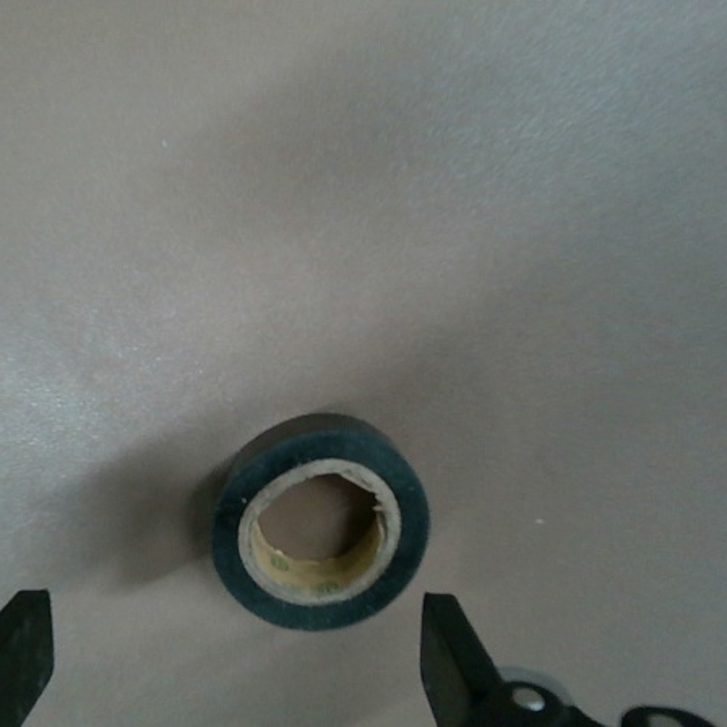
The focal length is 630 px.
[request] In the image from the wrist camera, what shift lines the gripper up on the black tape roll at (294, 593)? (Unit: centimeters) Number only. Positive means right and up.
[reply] (+1.5, +1.4)
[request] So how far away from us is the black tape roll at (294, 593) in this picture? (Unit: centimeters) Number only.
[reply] 15.7
